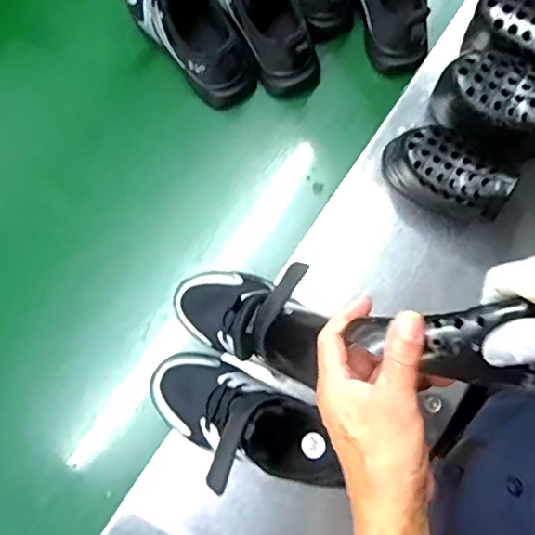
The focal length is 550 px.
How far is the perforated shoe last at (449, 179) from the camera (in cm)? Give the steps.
Edges: (390, 141), (498, 214)
True span ≈ 13.8 cm
Apparent span = √((498 − 390)² + (214 − 141)²) = 130 px
Depth = focal length × true span ÷ apparent span = 550 × 13.8 ÷ 130 = 58.4 cm
